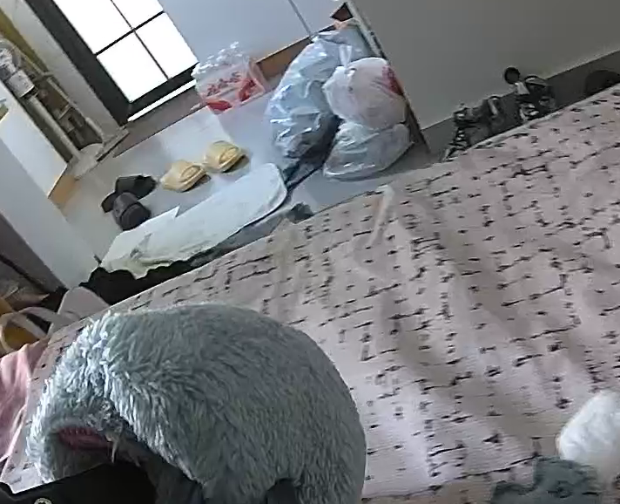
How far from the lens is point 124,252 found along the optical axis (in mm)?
1936

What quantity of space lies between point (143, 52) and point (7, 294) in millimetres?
1856

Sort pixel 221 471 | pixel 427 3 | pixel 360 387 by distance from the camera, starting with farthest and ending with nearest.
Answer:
pixel 427 3 → pixel 360 387 → pixel 221 471

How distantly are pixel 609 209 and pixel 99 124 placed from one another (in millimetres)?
3086

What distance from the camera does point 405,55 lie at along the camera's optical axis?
1.425m

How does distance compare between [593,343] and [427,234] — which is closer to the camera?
[593,343]

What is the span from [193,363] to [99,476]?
0.031 m

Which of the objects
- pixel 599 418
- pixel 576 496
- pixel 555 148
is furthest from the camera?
pixel 555 148

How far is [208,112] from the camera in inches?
106.04

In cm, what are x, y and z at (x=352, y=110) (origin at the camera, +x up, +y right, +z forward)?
(33.7, 10.4, 152.2)

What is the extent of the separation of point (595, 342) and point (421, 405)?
113 millimetres

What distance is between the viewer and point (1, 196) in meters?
1.678

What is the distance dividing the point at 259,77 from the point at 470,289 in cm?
221.2

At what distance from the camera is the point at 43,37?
2.951 m

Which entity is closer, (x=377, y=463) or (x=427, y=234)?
(x=377, y=463)

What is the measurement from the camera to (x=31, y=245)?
1.717 meters

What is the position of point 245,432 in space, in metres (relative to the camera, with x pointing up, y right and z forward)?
(-0.034, -0.012, 0.120)

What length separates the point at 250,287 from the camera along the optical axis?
0.592 m

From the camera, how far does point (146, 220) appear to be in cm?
211.0

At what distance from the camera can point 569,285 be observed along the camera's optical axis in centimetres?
40.2

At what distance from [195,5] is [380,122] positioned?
131.9 cm

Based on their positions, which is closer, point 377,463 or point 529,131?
point 377,463

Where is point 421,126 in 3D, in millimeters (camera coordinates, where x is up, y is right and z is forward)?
(302, 266, 1518)
